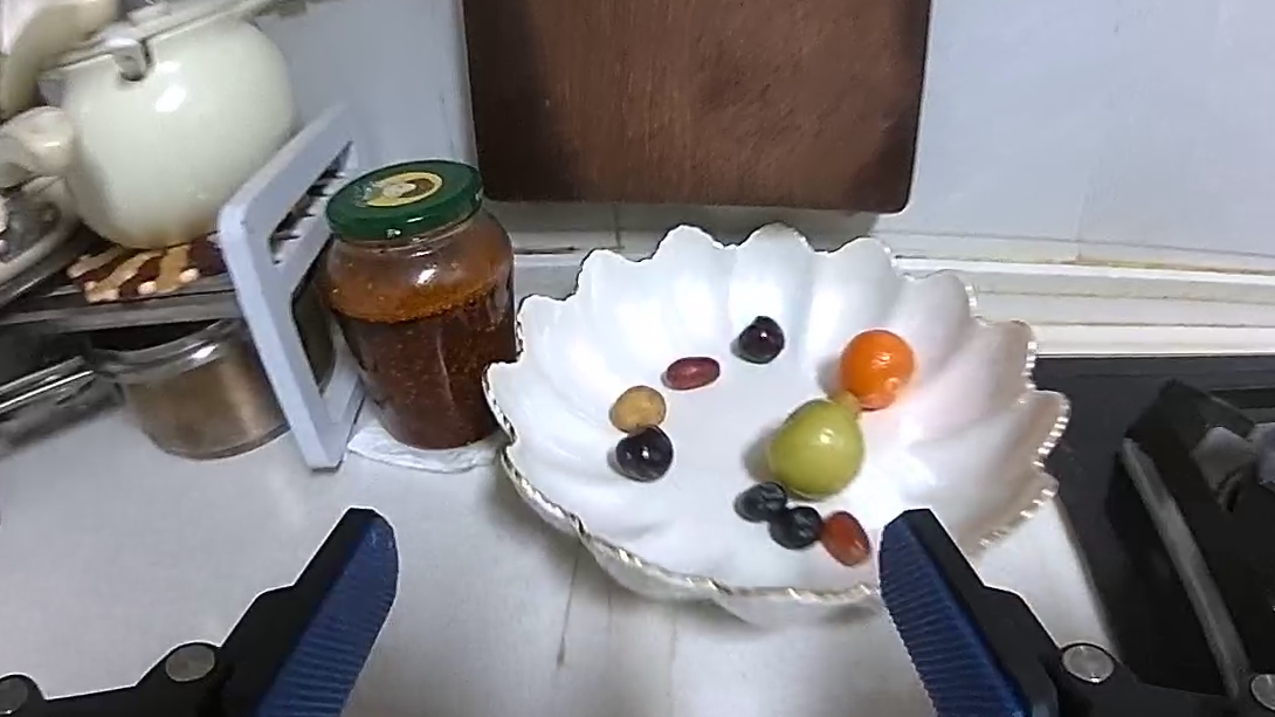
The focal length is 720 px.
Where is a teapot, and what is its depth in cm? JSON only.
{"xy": [167, 128], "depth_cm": 30.7}
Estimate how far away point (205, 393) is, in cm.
36.3
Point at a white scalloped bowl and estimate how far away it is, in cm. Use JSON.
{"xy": [986, 420], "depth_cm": 35.4}
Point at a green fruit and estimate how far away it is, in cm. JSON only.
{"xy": [817, 449], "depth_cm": 32.5}
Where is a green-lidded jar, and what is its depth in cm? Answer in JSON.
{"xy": [421, 309], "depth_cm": 33.9}
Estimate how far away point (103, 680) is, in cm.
25.5
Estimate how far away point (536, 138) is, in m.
0.422
